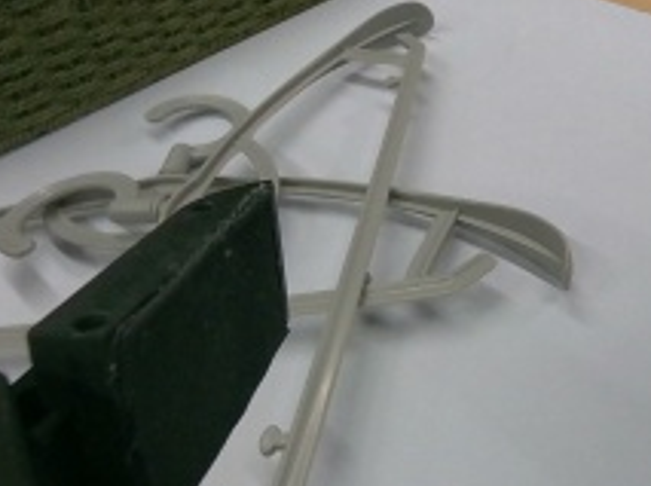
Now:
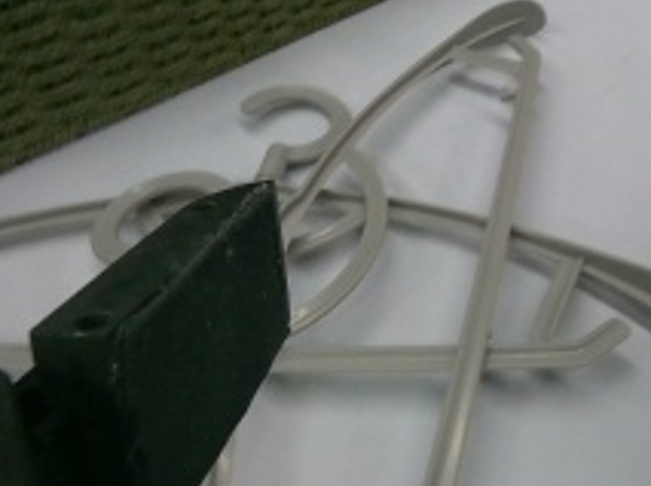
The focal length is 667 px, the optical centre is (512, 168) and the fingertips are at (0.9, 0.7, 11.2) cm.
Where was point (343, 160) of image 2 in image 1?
[240, 151]
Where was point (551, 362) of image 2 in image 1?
[421, 294]
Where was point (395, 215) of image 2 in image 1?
[288, 192]
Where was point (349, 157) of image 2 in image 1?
[246, 148]
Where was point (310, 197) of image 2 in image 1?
[204, 183]
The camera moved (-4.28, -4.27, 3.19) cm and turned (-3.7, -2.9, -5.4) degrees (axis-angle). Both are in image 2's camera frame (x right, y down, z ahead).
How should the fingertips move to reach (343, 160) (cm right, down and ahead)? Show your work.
Match in image 1: (240, 151)
Lens distortion: small
Without the rotation = (240, 151) rotated by (3.7, 2.9, 5.4) degrees = (282, 85)
Parallax in y = 85 - 160 = -75 px
Pixels from centre = 85 - 168 = -83 px
Depth = (focal length * move down - pixels from centre * move ahead) / parallax = (667 * (-4.27) - (-83) * 3.19) / (-75) = (-2848.09 - (-264.77)) / (-75) = -2583.32 / (-75) = 34.4 cm
Right of the camera = (x - centre x) * depth / focal length = (343 - 512) * 34.4 / 667 = -8.7 cm
Down from the camera = (y - centre y) * depth / focal length = (160 - 168) * 34.4 / 667 = -0.4 cm
From the fingertips = (right, down, depth) - fingertips = (-8.7, -0.4, 34.4) - (0.9, 0.7, 11.2) = (-9.6, -1.1, 23.2) cm
Between the fingers? no
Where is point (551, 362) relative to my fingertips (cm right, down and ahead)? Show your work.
Match in image 1: (421, 294)
Lens distortion: small
Without the rotation = (421, 294) rotated by (3.7, 2.9, 5.4) degrees = (447, 242)
Parallax in y = 242 - 362 = -120 px
Pixels from centre = 242 - 168 = 74 px
Depth = (focal length * move down - pixels from centre * move ahead) / parallax = (667 * (-4.27) - 74 * 3.19) / (-120) = (-2848.09 - 236.06) / (-120) = -3084.15 / (-120) = 25.7 cm
Right of the camera = (x - centre x) * depth / focal length = (551 - 512) * 25.7 / 667 = 1.5 cm
Down from the camera = (y - centre y) * depth / focal length = (362 - 168) * 25.7 / 667 = 7.5 cm
From the fingertips = (right, down, depth) - fingertips = (1.5, 7.5, 25.7) - (0.9, 0.7, 11.2) = (0.6, 6.8, 14.5) cm
Between the fingers? no
